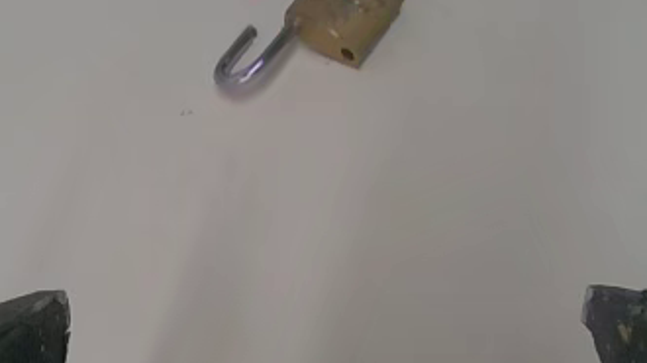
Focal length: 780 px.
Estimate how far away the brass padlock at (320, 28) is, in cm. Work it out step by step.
Physical span ≈ 2.3 cm
Endpoints: (297, 0), (351, 65)
Apparent span = √((351 − 297)² + (65 − 0)²) = 85 px
Distance from the camera = focal length × physical span / apparent span = 780 × 2.3 / 85 = 21.1 cm
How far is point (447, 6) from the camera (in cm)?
20.6
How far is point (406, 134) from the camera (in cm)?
19.1
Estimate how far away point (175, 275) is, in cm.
18.6
